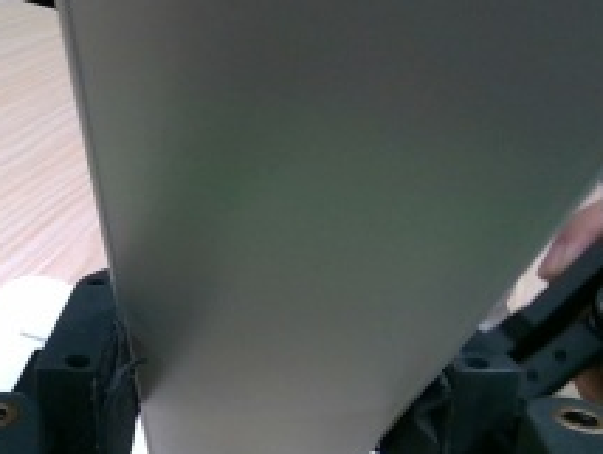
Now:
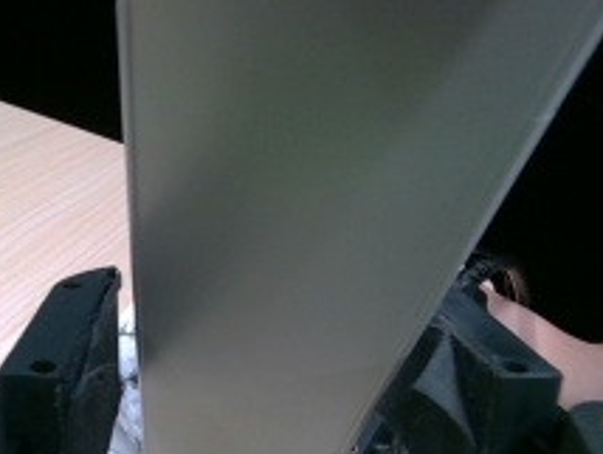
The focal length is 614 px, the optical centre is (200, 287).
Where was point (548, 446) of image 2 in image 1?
on the gripper
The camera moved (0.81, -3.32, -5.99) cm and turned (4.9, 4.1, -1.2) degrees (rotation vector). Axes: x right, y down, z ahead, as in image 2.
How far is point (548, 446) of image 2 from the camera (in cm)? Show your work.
In image 1: it moves with the camera, so can't triangulate
Depth by eye ≈ 7.4 cm
